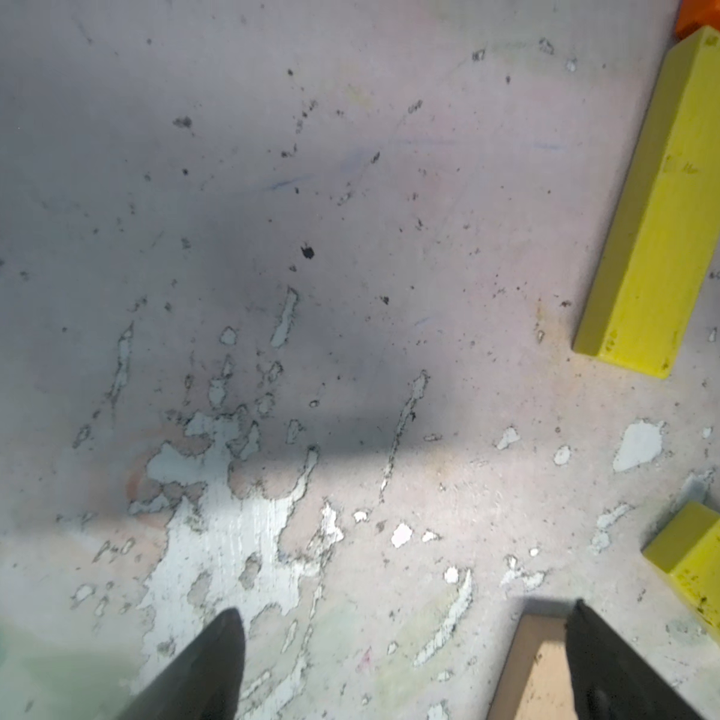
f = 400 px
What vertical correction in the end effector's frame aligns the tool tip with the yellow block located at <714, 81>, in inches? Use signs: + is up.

+4.2

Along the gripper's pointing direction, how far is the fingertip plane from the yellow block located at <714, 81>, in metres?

0.075

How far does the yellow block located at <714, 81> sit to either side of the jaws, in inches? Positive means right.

+3.4

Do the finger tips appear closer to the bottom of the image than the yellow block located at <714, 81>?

yes

